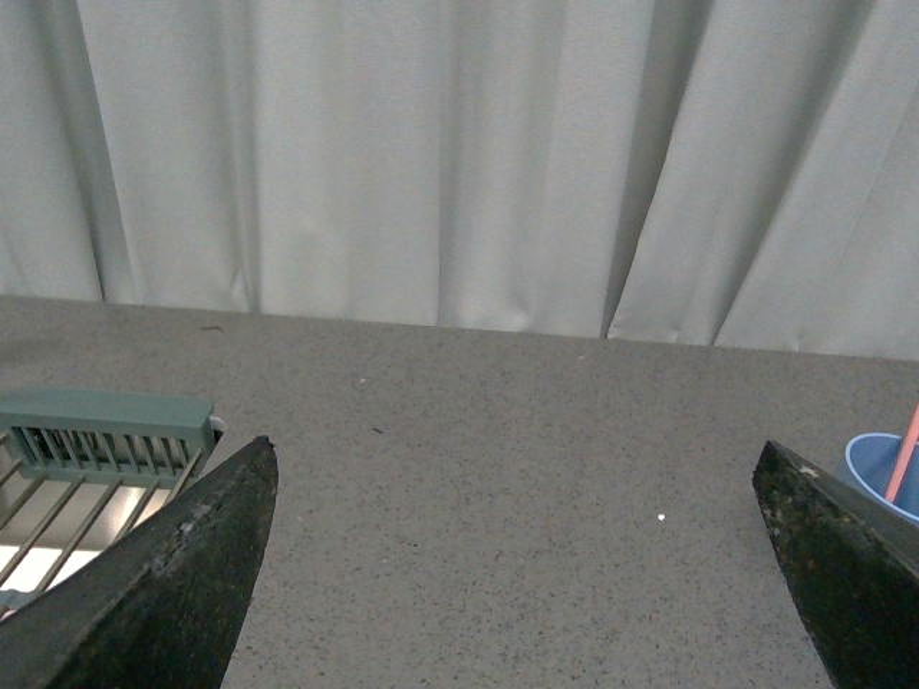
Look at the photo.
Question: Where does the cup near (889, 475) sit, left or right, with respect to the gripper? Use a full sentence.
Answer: The side of the gripper that the cup near (889, 475) is on is the right.

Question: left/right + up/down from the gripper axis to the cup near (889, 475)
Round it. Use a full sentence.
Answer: To center the cup near (889, 475) on the tool axis, the gripper moves 29 centimetres right and 20 centimetres down.

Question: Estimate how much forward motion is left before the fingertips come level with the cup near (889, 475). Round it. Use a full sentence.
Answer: The cup near (889, 475) lies ahead of the gripper tips, along the gripper axis, by 22 centimetres.

